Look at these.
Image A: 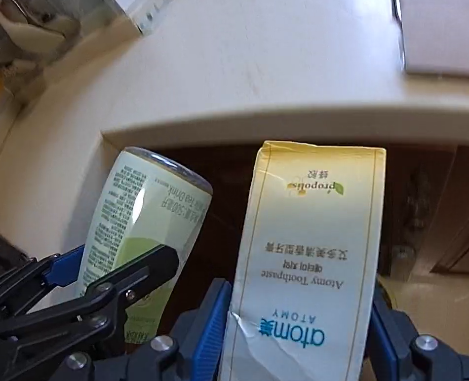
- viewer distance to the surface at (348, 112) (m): 0.19
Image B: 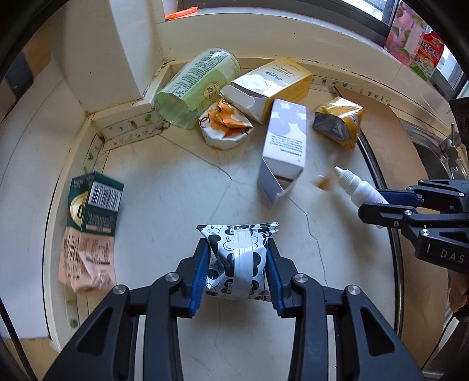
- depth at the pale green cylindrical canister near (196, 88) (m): 0.15
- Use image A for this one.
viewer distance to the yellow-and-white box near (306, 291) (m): 0.09
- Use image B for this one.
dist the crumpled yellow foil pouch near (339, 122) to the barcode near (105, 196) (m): 0.24
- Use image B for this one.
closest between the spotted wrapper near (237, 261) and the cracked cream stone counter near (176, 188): spotted wrapper
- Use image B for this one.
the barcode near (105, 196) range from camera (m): 0.13
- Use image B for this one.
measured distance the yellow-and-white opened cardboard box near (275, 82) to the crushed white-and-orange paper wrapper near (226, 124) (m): 0.08
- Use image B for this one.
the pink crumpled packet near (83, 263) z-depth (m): 0.10
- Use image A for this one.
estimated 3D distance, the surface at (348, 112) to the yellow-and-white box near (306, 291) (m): 0.14
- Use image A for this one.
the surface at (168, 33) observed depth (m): 0.37
